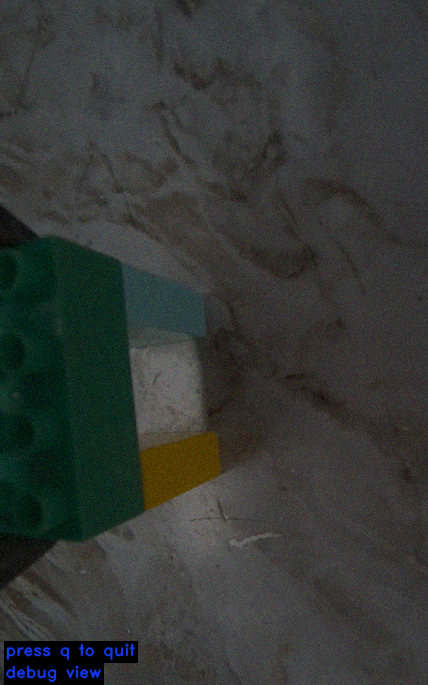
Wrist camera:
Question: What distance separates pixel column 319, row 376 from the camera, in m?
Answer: Approximately 0.109m

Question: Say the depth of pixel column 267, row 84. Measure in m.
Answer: Approximately 0.128m

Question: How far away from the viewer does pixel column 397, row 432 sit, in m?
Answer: Approximately 0.097m

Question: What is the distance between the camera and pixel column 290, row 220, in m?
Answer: Approximately 0.119m

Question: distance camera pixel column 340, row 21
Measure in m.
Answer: Approximately 0.119m

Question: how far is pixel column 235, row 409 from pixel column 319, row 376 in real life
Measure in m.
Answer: Approximately 0.028m

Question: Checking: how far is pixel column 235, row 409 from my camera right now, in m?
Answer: Approximately 0.120m

